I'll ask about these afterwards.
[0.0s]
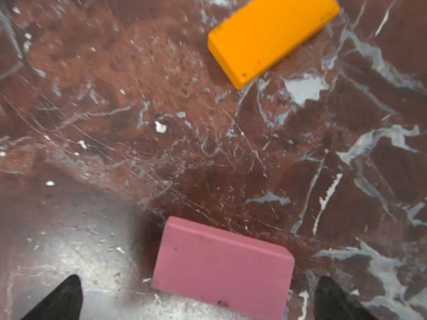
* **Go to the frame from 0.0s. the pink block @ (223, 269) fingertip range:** 0.9in.
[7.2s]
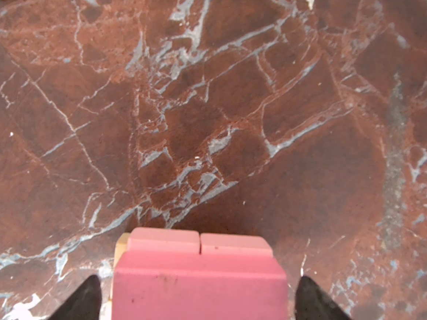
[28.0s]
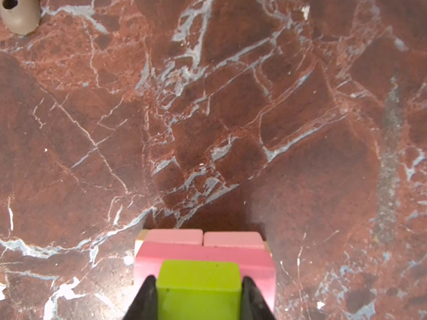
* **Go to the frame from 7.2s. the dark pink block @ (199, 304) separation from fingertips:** 0.4in.
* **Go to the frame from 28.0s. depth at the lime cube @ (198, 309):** 3.3in.
